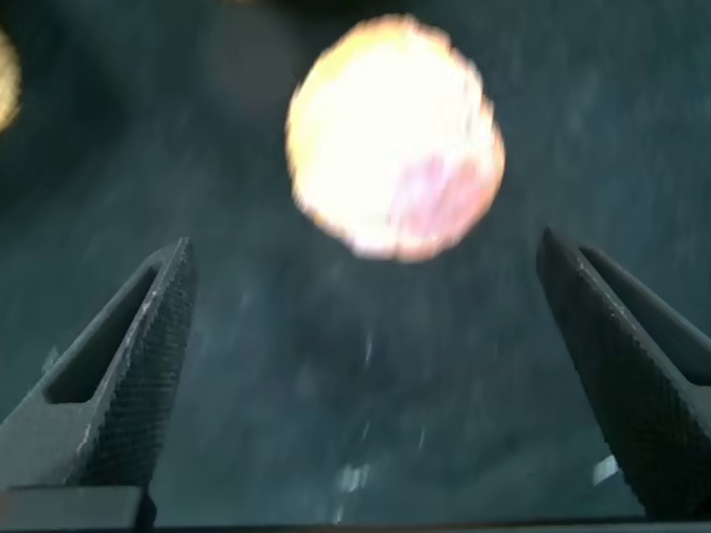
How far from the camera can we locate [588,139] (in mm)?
222

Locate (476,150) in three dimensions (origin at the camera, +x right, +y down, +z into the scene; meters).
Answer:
(0.037, -0.036, 0.151)

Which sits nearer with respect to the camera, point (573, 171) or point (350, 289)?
point (350, 289)

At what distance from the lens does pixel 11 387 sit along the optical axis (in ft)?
0.556

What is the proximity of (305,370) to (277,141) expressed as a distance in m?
0.094

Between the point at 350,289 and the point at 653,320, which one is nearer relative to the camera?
the point at 653,320

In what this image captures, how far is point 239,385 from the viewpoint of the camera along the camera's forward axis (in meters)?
0.192

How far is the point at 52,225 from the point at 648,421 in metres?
0.185

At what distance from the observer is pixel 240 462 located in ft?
0.642

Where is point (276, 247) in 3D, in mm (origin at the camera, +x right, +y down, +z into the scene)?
(-32, -7, 190)

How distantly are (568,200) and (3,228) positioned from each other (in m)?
0.231

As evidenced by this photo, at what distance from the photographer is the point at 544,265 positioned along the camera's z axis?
0.392ft

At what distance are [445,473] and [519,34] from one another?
0.197m

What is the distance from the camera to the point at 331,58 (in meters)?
0.153

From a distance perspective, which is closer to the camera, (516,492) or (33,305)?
(33,305)

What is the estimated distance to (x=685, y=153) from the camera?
0.777 feet

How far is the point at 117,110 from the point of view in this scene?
0.555 ft

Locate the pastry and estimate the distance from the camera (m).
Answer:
(396,136), 0.144 m
